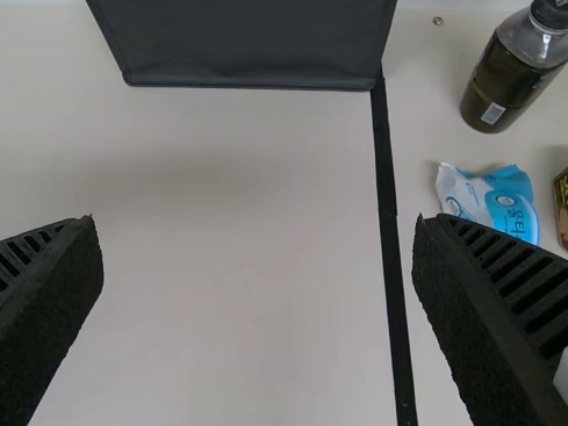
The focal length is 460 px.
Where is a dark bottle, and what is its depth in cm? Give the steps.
Pixel: (530, 48)
Edge pixels: (495, 30), (552, 79)
Size in pixels = √((552 − 495)² + (79 − 30)²) = 75 px
True size ≈ 7.1 cm
Distance = focal length × true size / size in pixels = 460 × 7.1 / 75 = 43.5 cm
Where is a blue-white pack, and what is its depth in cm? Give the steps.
Pixel: (496, 199)
Edge pixels: (438, 174), (533, 207)
Size in pixels = √((533 − 438)² + (207 − 174)²) = 101 px
True size ≈ 9.4 cm
Distance = focal length × true size / size in pixels = 460 × 9.4 / 101 = 42.8 cm
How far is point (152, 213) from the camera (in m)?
0.467
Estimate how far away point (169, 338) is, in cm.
41.6
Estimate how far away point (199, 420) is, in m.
0.388
